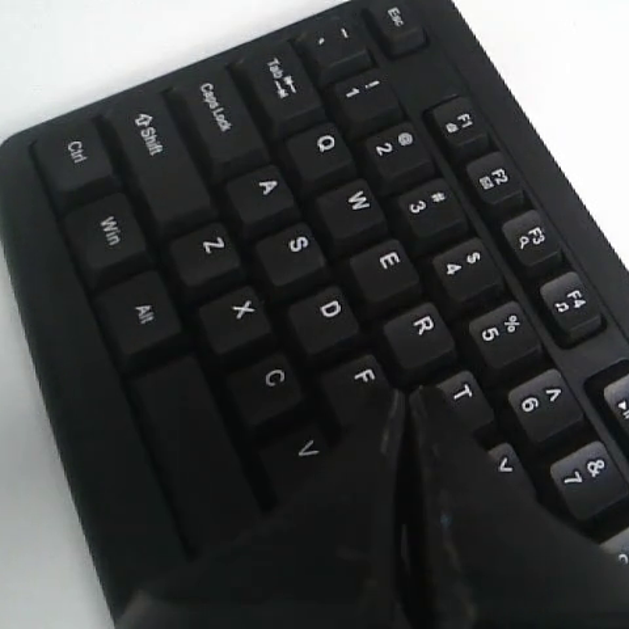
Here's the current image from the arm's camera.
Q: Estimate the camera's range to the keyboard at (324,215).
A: 164 mm.
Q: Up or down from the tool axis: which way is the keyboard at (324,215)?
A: Up.
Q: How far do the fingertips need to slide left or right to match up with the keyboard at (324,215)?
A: Left 19 mm.
